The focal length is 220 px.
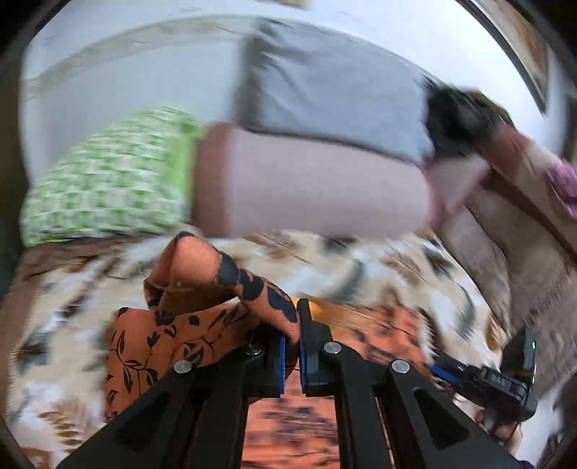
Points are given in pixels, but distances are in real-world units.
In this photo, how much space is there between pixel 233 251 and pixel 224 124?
418 millimetres

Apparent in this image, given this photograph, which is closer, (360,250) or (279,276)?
(279,276)

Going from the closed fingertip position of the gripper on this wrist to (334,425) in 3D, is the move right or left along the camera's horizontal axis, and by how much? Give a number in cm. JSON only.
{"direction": "right", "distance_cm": 6.3}

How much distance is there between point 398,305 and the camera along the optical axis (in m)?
0.403

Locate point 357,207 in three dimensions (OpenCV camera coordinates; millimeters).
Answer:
(190, -109, 574)

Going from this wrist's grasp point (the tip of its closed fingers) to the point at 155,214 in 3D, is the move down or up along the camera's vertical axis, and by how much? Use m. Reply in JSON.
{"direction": "up", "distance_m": 0.102}

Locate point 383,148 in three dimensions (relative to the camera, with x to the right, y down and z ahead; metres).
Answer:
(0.311, -0.323, 0.614)

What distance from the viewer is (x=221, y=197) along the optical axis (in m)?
0.486

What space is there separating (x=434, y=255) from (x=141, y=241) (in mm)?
766

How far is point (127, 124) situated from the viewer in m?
0.412

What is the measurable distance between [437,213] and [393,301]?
0.504 metres

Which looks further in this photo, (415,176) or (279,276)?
(415,176)

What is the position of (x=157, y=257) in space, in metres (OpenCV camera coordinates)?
(-0.266, 0.019, 0.397)

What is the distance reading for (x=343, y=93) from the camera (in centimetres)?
51.3

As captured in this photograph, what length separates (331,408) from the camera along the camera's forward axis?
0.240 metres

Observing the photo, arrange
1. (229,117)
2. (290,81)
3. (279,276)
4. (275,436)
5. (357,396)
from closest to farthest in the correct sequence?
1. (357,396)
2. (275,436)
3. (279,276)
4. (290,81)
5. (229,117)

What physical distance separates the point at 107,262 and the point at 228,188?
316 mm

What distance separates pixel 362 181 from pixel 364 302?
339 millimetres

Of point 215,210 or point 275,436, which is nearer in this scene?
point 275,436

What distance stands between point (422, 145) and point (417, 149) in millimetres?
34

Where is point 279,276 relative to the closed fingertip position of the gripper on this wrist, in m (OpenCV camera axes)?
(-0.015, 0.020, 0.294)

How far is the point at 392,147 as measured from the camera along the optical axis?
2.027 feet

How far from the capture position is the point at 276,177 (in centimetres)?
50.7

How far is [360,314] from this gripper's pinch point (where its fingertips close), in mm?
269

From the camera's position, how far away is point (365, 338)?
1.063ft

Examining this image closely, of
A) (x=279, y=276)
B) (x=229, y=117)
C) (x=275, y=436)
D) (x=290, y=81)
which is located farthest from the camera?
(x=229, y=117)

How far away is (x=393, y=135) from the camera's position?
601mm
